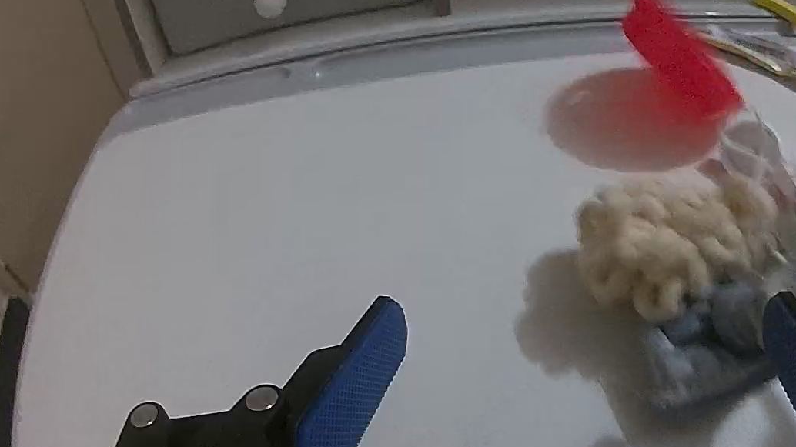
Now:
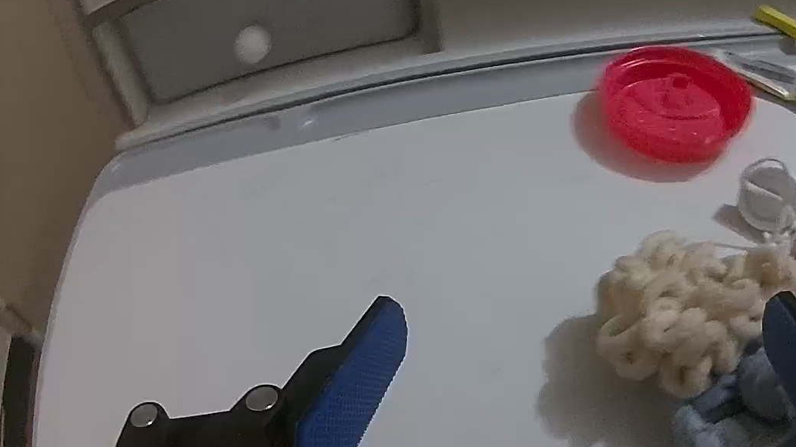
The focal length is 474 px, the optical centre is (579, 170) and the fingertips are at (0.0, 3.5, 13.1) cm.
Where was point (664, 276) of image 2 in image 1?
[640, 200]
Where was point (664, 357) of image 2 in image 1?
[637, 275]
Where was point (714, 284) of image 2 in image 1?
[687, 208]
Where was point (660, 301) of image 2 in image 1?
[634, 221]
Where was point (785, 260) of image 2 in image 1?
[757, 189]
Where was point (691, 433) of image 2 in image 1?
[662, 356]
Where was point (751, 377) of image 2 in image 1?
[724, 306]
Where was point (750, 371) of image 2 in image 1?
[723, 301]
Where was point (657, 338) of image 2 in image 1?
[629, 254]
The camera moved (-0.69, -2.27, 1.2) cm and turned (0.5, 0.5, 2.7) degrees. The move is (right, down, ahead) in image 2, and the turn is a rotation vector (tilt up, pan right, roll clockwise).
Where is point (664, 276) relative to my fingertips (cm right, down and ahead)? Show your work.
Match in image 1: (640, 200)
Lens distortion: small
Corrected for the turn = (640, 200) rotated by (-0.5, -0.5, -2.7) degrees = (637, 201)
Disparity in y = 201 - 276 = -75 px
Pixels from centre = 201 - 170 = 31 px
Depth = (focal length * move down - pixels from centre * move ahead) / disparity = (474 * (-2.27) - 31 * 1.2) / (-75) = (-1075.98 - 37.2) / (-75) = -1113.18 / (-75) = 14.8 cm
Right of the camera = (x - centre x) * depth / focal length = (664 - 579) * 14.8 / 474 = 2.7 cm
Down from the camera = (y - centre y) * depth / focal length = (276 - 170) * 14.8 / 474 = 3.3 cm
Offset = (right, down, depth) - fingertips = (2.7, 3.3, 14.8) - (0.0, 3.5, 13.1) = (2.7, -0.2, 1.7) cm
Is that point where the fingertips would close? no
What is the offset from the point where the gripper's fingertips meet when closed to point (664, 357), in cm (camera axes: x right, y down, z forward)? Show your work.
Match in image 1: (637, 275)
Lens distortion: too large to triangulate
Estimated depth ~ 14.0 cm
Right of the camera ~ 2.7 cm
Down from the camera ~ 5.9 cm
Offset = (right, down, depth) - fingertips = (2.7, 5.9, 14.0) - (0.0, 3.5, 13.1) = (2.7, 2.4, 0.9) cm
Is that point where the fingertips would close? no
